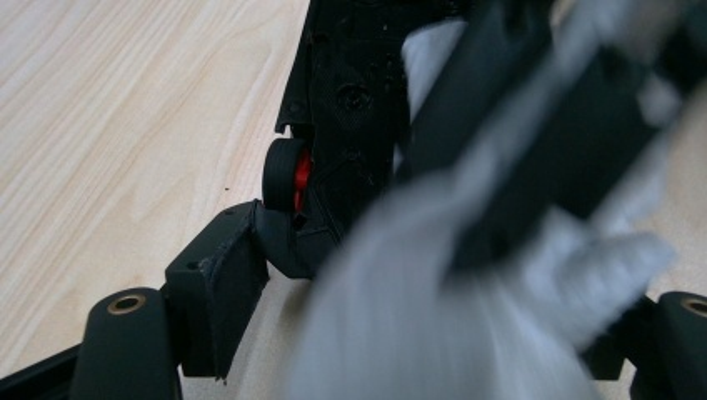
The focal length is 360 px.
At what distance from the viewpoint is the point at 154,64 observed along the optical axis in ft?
0.578

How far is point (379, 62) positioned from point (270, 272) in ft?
0.217

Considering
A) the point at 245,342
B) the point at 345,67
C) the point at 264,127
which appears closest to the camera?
the point at 345,67

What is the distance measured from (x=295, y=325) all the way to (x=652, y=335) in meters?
0.084

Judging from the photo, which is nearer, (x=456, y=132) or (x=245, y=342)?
(x=456, y=132)

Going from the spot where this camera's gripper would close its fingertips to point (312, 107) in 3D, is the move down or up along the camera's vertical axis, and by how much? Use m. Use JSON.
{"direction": "up", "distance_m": 0.030}

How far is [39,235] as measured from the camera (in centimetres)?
13.7

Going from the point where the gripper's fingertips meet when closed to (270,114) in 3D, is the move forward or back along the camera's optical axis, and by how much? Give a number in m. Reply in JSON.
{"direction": "forward", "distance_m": 0.036}

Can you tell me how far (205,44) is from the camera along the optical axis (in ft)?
0.582

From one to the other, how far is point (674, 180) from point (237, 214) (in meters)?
0.131

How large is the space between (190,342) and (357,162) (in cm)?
5.0

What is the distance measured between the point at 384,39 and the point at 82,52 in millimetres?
189

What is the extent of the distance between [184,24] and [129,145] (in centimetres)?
7.8

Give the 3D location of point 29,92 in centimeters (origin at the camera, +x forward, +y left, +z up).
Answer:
(17.9, 16.2, 5.4)

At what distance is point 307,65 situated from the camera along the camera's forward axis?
0.087 meters

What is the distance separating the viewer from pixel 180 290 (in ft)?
0.210

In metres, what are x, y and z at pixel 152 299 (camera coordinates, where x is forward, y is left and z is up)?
(0.063, 0.035, -0.017)

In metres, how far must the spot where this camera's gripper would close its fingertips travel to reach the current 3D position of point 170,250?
0.075

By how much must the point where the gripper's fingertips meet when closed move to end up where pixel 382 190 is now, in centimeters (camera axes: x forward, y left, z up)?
(-2.9, 0.3, 1.0)

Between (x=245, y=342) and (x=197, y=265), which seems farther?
(x=245, y=342)

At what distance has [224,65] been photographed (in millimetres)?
168

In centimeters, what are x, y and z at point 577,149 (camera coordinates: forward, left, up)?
(5.7, -3.5, 0.8)

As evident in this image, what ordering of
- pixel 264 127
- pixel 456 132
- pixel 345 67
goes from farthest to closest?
1. pixel 264 127
2. pixel 345 67
3. pixel 456 132

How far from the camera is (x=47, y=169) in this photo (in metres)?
0.153

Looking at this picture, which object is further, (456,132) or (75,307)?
(75,307)

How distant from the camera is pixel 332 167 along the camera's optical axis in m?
0.086

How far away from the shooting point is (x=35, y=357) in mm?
115
